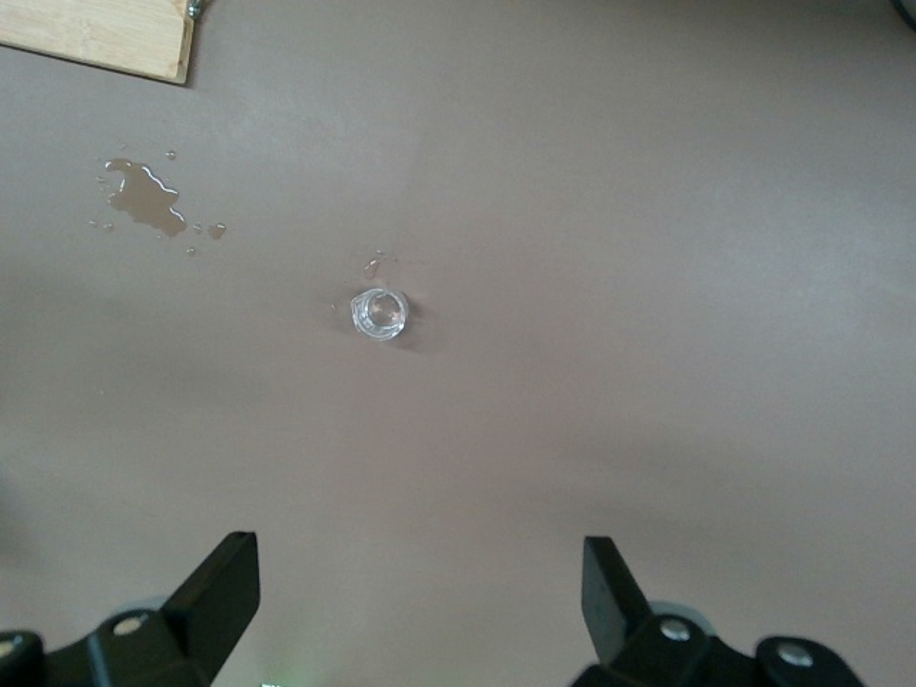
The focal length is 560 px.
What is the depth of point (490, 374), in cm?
57.8
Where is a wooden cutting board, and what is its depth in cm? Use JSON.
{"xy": [135, 36], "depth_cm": 51.9}
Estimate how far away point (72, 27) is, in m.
0.520
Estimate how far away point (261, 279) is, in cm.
57.2
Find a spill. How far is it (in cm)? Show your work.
Position in the image: (140, 196)
Edge pixels: (133, 216), (157, 177)
Size in pixels = √((157 − 133)² + (216 − 177)²) = 46 px
Real size ≈ 4.8 cm
Distance = focal length × real size / size in pixels = 560 × 4.8 / 46 = 58.4 cm
